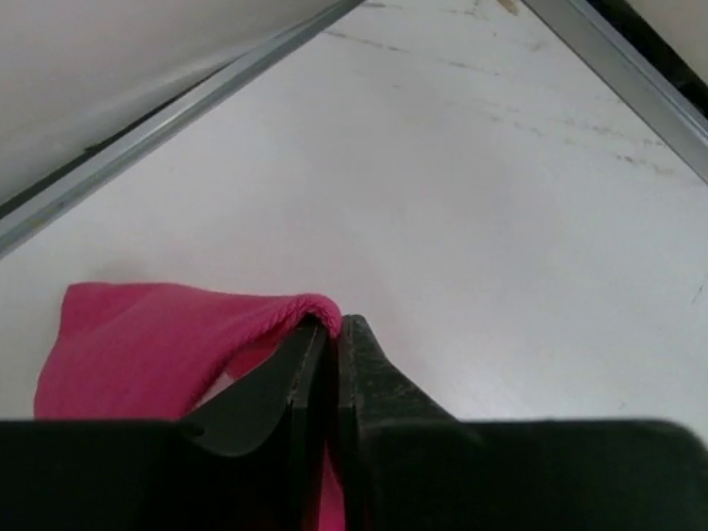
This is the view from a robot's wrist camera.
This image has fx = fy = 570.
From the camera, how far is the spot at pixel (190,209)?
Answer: 33.5 cm.
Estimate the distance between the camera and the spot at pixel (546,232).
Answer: 35.9 cm.
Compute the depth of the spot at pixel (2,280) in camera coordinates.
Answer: 31.2 cm.
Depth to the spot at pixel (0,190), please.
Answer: 37.0 cm.
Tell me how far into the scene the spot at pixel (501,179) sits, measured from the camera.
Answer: 36.5 cm.
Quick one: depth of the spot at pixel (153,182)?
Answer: 33.6 cm.
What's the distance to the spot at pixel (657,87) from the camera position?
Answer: 40.1 cm.
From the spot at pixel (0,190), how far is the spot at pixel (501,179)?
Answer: 32.7 cm.
